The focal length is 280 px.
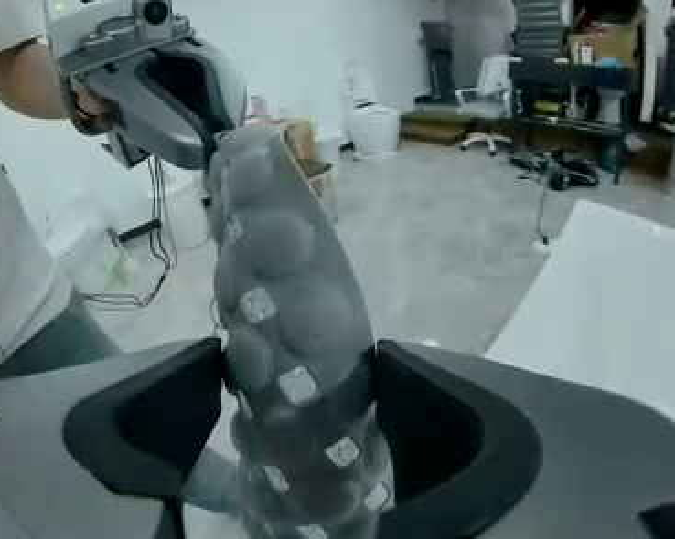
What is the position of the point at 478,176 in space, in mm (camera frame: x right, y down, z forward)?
(1225, -741, 2165)

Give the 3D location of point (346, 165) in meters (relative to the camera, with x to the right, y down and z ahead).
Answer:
(0.114, -1.099, 2.789)

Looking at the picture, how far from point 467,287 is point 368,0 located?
3232 mm

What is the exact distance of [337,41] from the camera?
2291 millimetres

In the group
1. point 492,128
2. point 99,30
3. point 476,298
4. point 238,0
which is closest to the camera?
point 99,30

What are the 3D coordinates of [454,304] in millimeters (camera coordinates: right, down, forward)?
(538, 172, 1275)

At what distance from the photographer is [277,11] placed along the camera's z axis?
5.900ft

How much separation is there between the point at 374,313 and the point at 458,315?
37.5 centimetres

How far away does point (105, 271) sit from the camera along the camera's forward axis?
1.769 m

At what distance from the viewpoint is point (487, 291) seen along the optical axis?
4.246ft

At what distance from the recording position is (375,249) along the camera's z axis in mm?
1667

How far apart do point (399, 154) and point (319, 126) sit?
949mm

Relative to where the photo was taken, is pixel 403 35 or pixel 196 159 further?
pixel 403 35

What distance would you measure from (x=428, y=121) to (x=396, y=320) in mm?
2819

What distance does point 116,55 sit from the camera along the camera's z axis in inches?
4.13

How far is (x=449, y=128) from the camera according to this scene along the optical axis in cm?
283.0

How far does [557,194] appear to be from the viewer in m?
1.771

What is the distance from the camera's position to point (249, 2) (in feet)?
5.314

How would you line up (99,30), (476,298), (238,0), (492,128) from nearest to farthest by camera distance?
(99,30), (476,298), (238,0), (492,128)

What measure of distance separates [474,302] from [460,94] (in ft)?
7.722

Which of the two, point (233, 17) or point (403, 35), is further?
point (403, 35)

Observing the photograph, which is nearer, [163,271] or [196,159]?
[196,159]

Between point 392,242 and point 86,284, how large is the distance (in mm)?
2269
